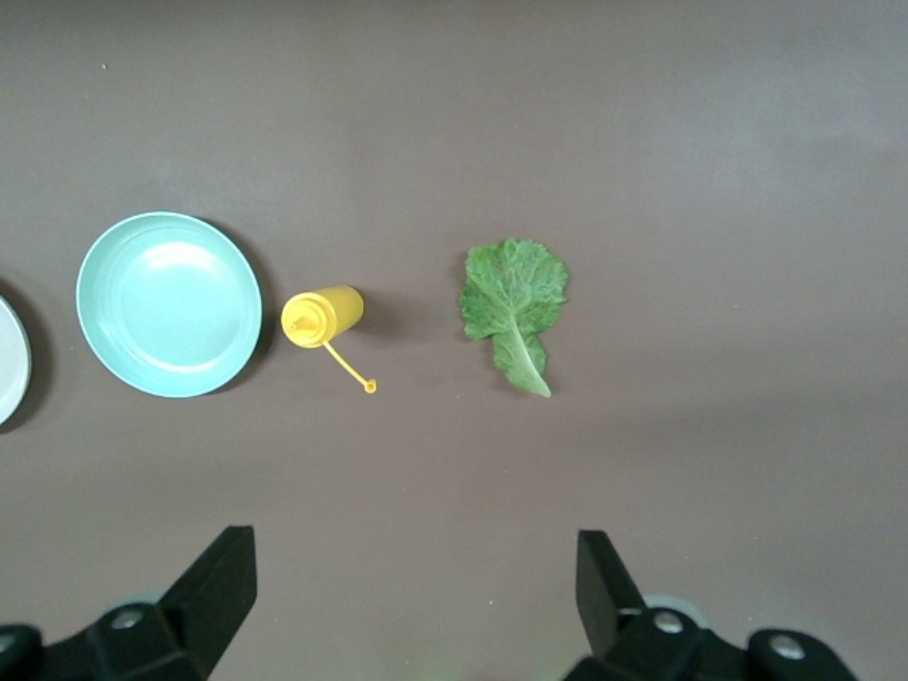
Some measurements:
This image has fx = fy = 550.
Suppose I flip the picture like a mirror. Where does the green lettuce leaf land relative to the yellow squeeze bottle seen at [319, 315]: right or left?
left
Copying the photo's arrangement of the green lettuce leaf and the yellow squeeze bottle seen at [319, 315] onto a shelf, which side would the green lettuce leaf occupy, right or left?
right
